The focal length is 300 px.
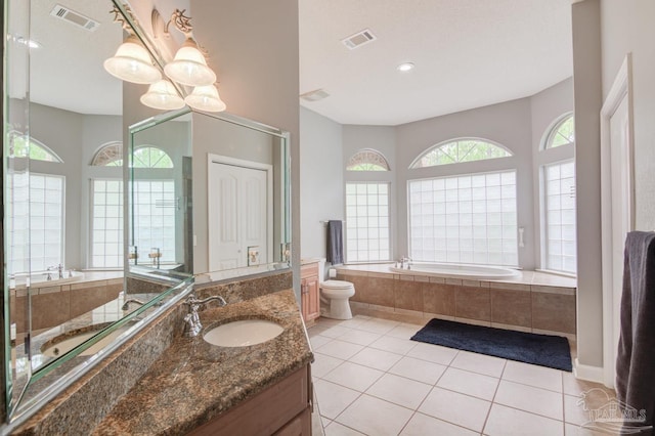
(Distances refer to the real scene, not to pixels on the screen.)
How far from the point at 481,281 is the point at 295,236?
8.79 feet

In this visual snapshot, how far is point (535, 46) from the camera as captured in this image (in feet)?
9.61

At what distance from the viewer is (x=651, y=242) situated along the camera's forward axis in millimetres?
844

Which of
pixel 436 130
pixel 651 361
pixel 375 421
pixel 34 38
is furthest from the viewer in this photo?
pixel 436 130

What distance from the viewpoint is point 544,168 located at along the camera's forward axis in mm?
4043

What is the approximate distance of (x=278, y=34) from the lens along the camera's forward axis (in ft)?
7.04

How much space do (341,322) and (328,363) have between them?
1.16 meters

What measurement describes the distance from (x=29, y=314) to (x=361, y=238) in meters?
4.75

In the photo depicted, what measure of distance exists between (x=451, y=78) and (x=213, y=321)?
3692mm

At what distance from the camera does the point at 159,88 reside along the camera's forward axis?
4.23ft

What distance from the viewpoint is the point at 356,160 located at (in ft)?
17.1

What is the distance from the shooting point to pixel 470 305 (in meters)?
3.76

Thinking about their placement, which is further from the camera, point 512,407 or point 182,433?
point 512,407

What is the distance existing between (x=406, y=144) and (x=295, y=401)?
478cm

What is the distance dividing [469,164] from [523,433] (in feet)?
12.2

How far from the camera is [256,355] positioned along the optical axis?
103cm

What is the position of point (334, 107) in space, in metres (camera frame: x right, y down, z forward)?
(0.10, -1.64, 4.43)

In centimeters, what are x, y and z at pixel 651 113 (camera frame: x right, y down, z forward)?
(141, -46, 130)

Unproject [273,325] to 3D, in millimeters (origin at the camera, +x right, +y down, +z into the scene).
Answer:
(-259, 521, 1438)

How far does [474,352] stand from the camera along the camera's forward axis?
2.95 metres

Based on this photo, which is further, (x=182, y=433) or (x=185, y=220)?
(x=185, y=220)

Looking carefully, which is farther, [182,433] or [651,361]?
[651,361]

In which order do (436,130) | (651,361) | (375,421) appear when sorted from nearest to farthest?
(651,361), (375,421), (436,130)
